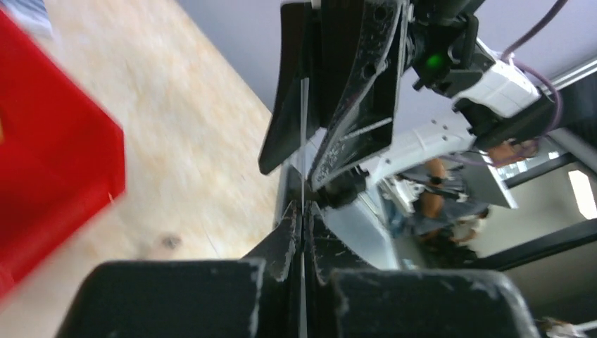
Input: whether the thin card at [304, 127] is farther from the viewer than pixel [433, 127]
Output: No.
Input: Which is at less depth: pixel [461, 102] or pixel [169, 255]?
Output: Pixel [169, 255].
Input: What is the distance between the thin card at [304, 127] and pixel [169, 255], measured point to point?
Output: 19.1 cm.
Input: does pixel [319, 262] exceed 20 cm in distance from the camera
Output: No.
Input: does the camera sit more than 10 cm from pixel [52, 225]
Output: Yes.
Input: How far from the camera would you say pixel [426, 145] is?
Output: 48.9 cm.
